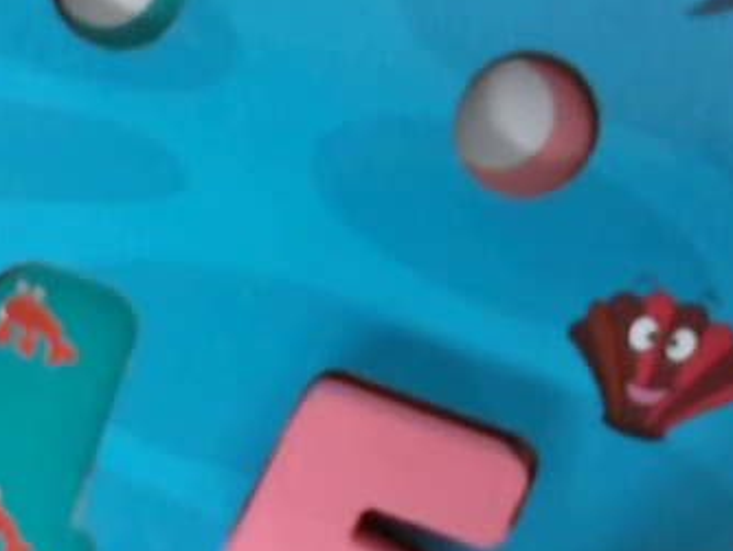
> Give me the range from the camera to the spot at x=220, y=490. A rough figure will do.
0.10 m.
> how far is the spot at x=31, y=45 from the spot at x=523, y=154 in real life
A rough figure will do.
0.04 m.
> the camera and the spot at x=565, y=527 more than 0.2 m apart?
No.
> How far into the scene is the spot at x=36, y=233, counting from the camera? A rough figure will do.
0.10 m.
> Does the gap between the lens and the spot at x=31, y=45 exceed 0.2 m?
No.
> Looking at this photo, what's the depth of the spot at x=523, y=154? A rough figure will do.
0.10 m.
